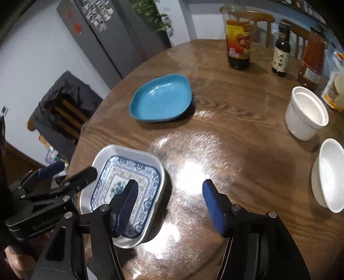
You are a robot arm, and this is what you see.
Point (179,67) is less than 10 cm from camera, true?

No

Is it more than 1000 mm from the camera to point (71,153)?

No

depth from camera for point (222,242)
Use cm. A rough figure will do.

13 cm

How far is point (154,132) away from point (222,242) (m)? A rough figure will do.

0.21 m

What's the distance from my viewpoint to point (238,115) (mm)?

209 mm

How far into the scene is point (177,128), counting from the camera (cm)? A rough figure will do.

23 cm

